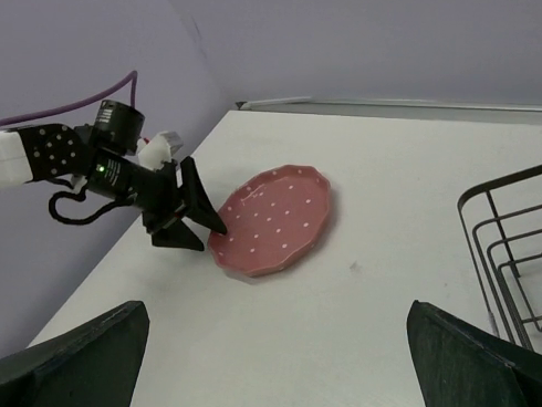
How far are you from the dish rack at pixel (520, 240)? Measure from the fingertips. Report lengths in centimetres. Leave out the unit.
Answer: 38.4
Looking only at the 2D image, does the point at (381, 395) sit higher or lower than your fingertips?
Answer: lower
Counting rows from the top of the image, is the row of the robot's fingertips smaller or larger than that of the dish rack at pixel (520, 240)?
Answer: larger
